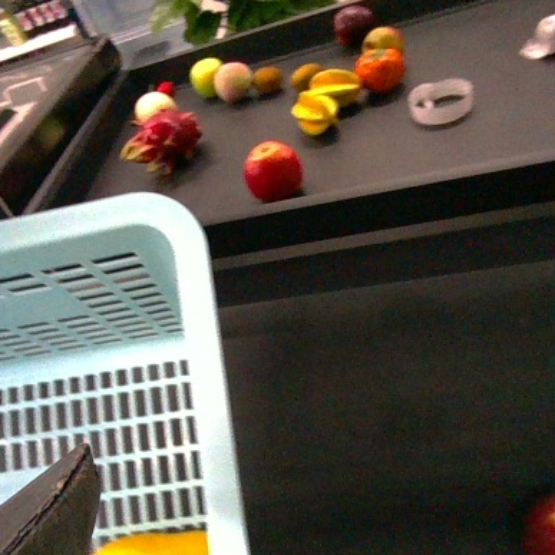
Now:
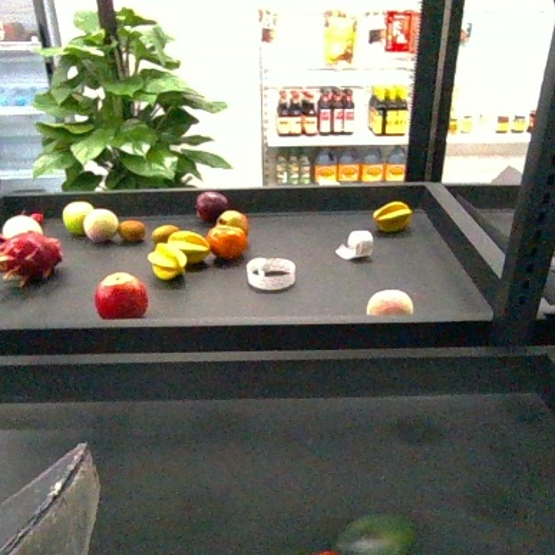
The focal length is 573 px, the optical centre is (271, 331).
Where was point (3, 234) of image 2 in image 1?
[138, 119]
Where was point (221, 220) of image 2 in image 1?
[368, 43]
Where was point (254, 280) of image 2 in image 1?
[421, 115]
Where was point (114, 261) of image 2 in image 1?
[255, 123]
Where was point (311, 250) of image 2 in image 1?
[488, 56]
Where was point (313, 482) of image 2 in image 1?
[537, 378]
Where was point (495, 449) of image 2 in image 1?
out of view
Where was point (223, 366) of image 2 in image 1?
[405, 244]
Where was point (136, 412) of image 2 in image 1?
[314, 307]
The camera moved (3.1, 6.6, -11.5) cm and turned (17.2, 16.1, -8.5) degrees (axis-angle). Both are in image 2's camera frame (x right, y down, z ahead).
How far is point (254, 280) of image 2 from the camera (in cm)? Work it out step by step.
Match in image 1: (421, 115)
Lens distortion: small
With the camera's turn undone = (421, 115) rotated by (-17.2, -16.1, 8.5) degrees = (267, 311)
Disparity in y = 311 - 280 = 31 px
Pixels from centre = 311 - 331 = -20 px
Depth = (focal length * move down - pixels from centre * move ahead) / disparity = (573 * 6.6 - (-20) * (-11.5)) / 31 = (3781.8 - 230) / 31 = 3551.8 / 31 = 114.6 cm
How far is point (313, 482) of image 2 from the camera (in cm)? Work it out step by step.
Match in image 1: (537, 378)
Lens distortion: small
With the camera's turn undone = (537, 378) rotated by (-17.2, -16.1, 8.5) degrees = (350, 578)
Disparity in y = 578 - 482 = 96 px
Pixels from centre = 578 - 331 = 247 px
Depth = (focal length * move down - pixels from centre * move ahead) / disparity = (573 * 6.6 - 247 * (-11.5)) / 96 = (3781.8 - (-2840.5)) / 96 = 6622.3 / 96 = 69.0 cm
